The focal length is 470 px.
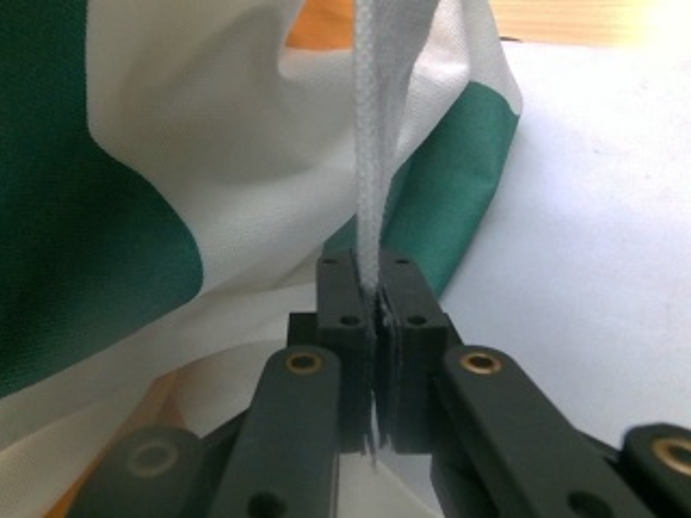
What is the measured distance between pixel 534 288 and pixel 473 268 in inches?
0.94

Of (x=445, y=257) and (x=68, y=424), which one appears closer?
(x=68, y=424)

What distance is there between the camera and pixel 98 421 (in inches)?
6.00

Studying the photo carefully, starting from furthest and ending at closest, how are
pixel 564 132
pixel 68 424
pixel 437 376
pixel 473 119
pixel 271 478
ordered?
pixel 564 132
pixel 473 119
pixel 68 424
pixel 437 376
pixel 271 478

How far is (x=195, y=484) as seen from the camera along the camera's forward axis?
0.052 m

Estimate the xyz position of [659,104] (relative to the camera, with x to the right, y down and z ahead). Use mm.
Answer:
(150, -74, 232)

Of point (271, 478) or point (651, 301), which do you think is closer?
point (271, 478)

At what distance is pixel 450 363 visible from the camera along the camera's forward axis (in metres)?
0.071

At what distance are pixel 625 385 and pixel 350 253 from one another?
107mm

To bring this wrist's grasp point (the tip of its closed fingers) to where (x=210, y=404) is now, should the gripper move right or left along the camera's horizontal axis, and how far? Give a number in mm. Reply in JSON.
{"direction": "left", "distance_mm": 51}

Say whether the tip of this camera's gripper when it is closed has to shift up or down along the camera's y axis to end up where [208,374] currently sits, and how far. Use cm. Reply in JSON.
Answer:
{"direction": "down", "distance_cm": 3.7}

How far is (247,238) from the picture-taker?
0.482 ft

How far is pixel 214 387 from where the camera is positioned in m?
0.170

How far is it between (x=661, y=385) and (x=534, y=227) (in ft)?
0.244

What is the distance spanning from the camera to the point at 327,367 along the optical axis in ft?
0.229

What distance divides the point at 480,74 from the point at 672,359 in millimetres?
126

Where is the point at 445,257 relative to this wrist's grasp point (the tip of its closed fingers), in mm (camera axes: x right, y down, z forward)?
(36, -7, 72)

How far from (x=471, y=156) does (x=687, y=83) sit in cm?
13.0

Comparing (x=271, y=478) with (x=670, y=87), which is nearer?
(x=271, y=478)

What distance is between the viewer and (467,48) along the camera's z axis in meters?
0.190

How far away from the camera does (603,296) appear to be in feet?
0.582

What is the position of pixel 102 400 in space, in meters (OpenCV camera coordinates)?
(-0.084, 0.049, 0.158)

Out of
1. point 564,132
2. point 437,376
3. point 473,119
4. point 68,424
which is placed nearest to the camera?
point 437,376

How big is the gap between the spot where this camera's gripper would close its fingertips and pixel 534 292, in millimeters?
99

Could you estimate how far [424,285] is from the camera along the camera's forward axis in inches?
3.66

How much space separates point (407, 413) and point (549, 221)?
0.149 meters

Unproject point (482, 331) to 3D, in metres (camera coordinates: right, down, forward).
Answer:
(0.051, 0.027, 0.178)
